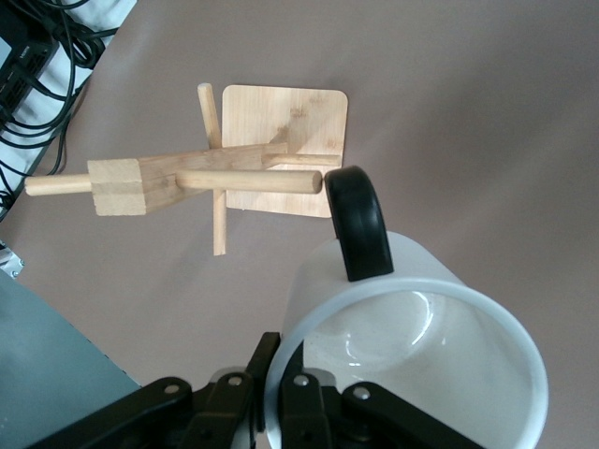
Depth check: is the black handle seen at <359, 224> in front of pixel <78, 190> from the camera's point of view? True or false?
true
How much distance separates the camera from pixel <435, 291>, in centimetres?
Somewhere near 11.6 centimetres.
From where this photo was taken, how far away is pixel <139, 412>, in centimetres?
About 10.0 centimetres from the camera.
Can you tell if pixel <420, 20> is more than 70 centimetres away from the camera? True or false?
false
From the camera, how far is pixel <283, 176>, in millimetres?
I'd say 158 millimetres.
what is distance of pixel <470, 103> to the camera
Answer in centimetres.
Looks like 43.3 centimetres.
